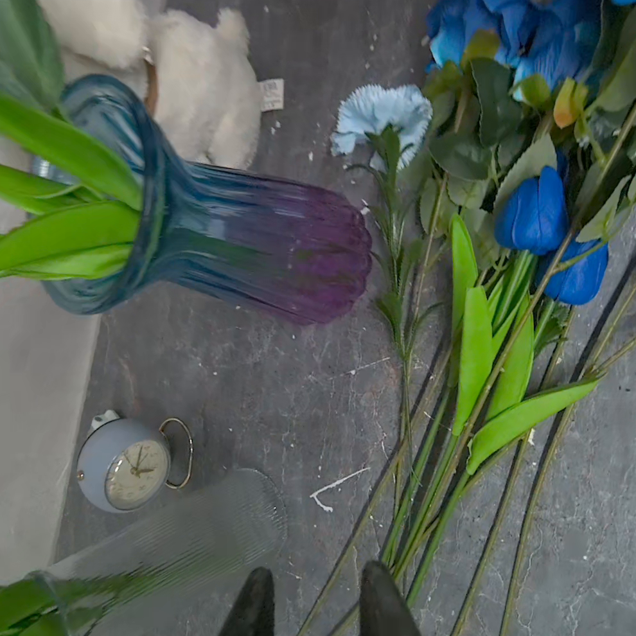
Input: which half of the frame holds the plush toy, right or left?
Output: Left.
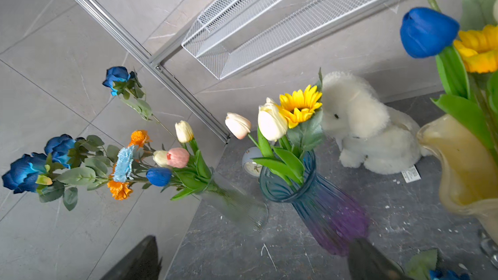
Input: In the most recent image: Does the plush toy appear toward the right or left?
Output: Right.
